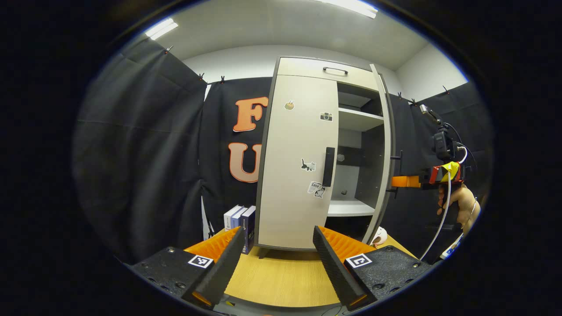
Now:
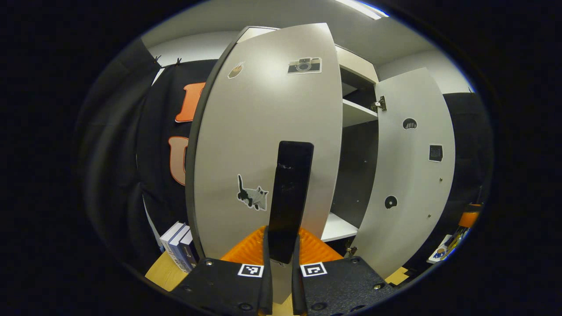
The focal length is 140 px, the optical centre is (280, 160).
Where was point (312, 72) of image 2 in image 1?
[325, 119]
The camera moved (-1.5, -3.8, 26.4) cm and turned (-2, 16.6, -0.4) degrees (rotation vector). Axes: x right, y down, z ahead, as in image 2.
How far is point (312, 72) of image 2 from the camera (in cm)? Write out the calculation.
Same point in image 1: (325, 119)
Lens distortion: too large to triangulate
Depth ≈ 12.2 cm
